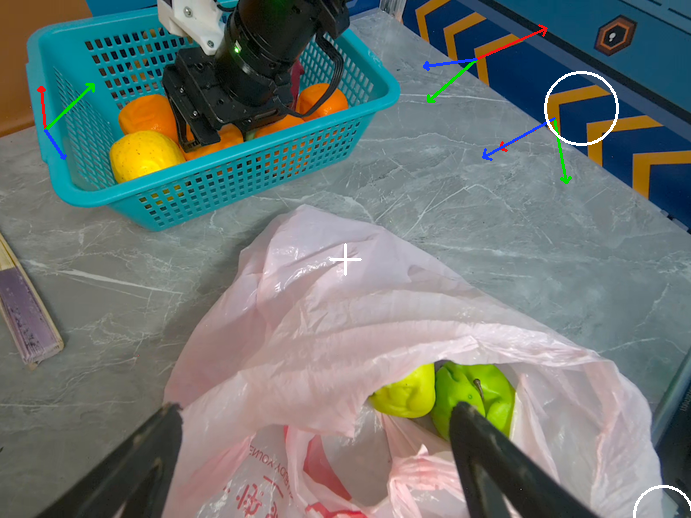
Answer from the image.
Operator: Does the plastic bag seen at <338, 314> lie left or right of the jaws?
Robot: right
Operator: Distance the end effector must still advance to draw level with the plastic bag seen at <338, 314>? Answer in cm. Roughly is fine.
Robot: around 8 cm
